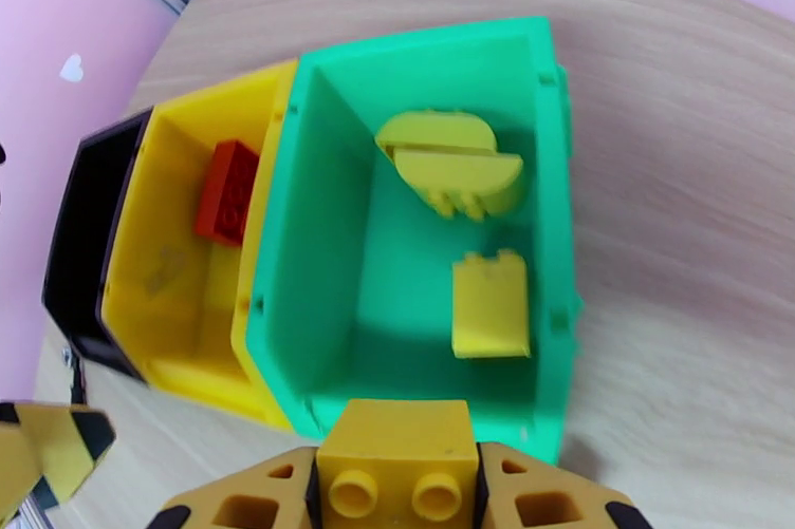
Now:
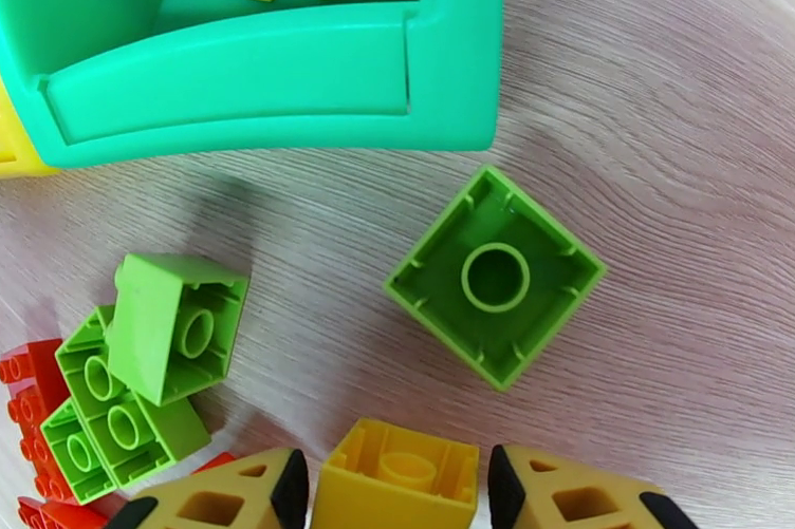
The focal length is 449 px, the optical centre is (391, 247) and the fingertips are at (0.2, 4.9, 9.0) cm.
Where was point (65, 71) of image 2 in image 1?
[319, 398]
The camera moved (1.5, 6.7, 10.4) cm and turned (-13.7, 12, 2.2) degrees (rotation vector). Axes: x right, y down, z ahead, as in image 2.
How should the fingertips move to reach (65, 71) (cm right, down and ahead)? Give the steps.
Match in image 1: (319, 398)
Lens distortion: too large to triangulate
Estimated depth ≈ 7.7 cm
Right of the camera ≈ -7.9 cm
Down from the camera ≈ -4.3 cm
From the fingertips = (right, down, depth) - fingertips = (-7.9, -4.3, 7.7) - (0.2, 4.9, 9.0) = (-8.1, -9.2, -1.3) cm
Between the fingers? no
